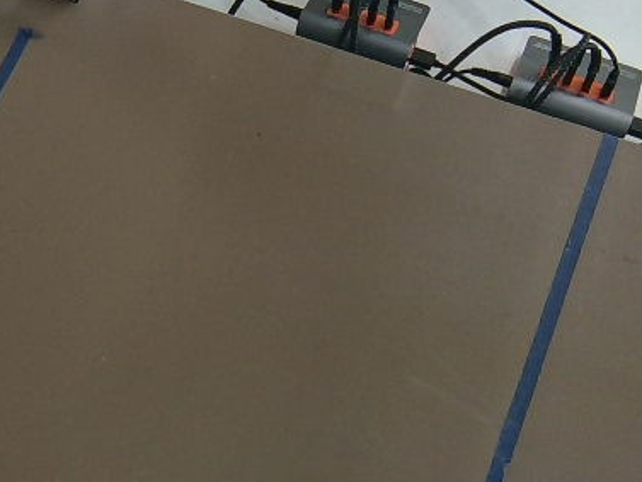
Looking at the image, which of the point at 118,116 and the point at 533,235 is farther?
the point at 118,116

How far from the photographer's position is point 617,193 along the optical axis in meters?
0.507

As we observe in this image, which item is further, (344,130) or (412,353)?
(344,130)

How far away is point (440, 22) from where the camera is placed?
2.180 feet

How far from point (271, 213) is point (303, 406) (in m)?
0.125

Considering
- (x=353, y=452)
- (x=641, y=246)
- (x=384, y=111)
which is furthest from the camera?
(x=384, y=111)

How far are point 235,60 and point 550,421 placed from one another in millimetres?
311

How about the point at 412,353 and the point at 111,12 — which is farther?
the point at 111,12

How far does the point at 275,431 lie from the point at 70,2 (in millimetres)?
333

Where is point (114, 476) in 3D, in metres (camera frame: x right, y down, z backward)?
(-0.122, 0.140, -0.461)

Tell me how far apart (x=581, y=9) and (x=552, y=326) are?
0.313 metres

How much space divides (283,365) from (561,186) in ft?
0.690

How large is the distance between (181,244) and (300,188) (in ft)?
0.280

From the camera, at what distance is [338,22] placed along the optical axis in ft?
2.049

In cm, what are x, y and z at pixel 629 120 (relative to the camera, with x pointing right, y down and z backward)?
(23.0, -9.0, -60.0)

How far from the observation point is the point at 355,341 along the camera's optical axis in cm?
48.2

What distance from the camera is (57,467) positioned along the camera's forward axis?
0.463 metres

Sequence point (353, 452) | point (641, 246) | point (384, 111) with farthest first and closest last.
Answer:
point (384, 111) > point (641, 246) > point (353, 452)

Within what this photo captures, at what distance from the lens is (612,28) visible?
0.659m

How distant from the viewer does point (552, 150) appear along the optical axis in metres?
0.517

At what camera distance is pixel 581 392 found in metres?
0.469

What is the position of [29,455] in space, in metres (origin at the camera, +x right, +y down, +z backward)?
(-0.175, 0.129, -0.465)

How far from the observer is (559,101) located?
1.978 ft
